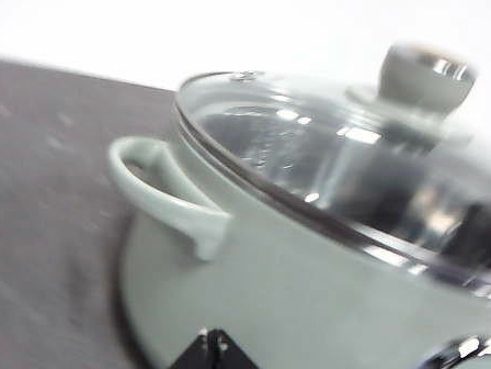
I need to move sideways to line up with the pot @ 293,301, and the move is 3 cm right.
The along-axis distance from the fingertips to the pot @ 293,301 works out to 6 cm.
